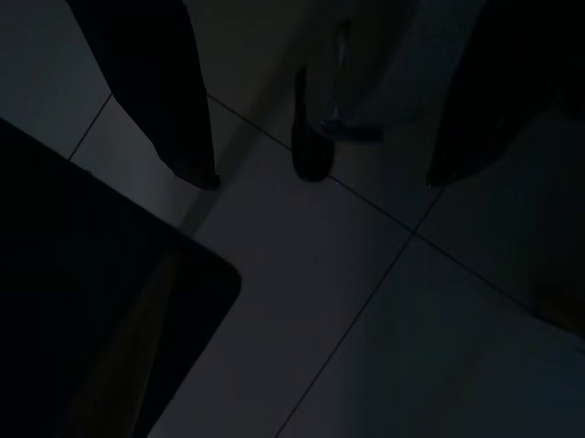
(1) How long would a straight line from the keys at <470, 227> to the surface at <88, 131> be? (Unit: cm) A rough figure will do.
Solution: not visible
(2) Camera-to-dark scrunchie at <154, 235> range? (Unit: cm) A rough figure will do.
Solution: dark scrunchie not found
(3) At which pixel can you see the tiled floor, and how far away, in cm?
Solution: <302, 300>, 65 cm
(4) How far off is the surface at <360, 103> from the surface at <172, 412>? (Unit: cm) A rough figure will do.
Solution: 67 cm
(5) Is the surface at <539, 296> nearer to the camera than the surface at <388, 67>, or the other way round?
Solution: the surface at <388, 67>
